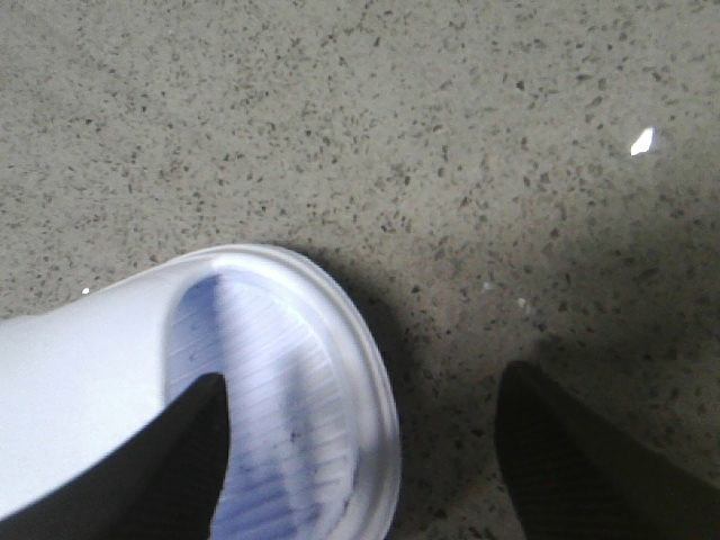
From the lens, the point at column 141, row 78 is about 23.4 centimeters away.
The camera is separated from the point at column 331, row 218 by 17.5 centimeters.
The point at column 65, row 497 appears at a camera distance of 7.2 centimeters.
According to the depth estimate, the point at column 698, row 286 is 12.9 centimeters from the camera.
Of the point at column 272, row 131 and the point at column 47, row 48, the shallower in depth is the point at column 272, row 131.
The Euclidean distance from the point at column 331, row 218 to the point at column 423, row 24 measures 7.1 centimeters.
